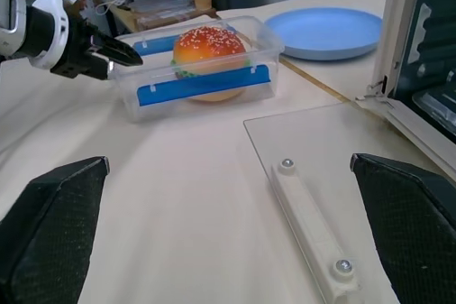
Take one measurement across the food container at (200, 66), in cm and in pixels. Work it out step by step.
True span ~ 18.1 cm
Edges: (113, 80), (277, 55)
Apparent span = sqrt((277 - 113)**2 + (80 - 55)**2) = 166 px
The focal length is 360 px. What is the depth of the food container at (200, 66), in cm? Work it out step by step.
Distance from the camera = focal length * true span / apparent span = 360 * 18.1 / 166 = 39.3 cm
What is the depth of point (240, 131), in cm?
38.6
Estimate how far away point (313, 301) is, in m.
0.221
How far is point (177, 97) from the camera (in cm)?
38.6
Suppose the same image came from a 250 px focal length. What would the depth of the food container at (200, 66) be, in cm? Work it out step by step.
Distance from the camera = focal length * true span / apparent span = 250 * 18.1 / 166 = 27.3 cm
